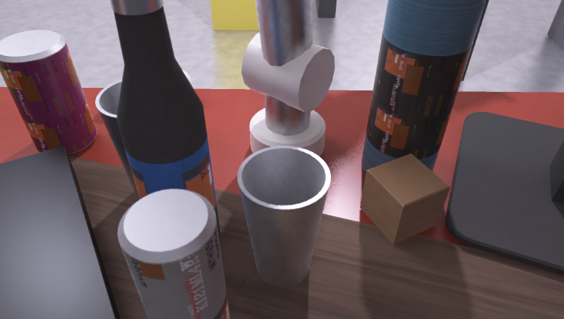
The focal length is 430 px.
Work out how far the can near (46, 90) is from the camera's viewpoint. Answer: 42.6 centimetres.
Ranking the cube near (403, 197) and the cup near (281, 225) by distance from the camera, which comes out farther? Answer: The cube.
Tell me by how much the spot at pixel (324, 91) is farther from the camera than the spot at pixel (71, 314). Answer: 14.2 centimetres.
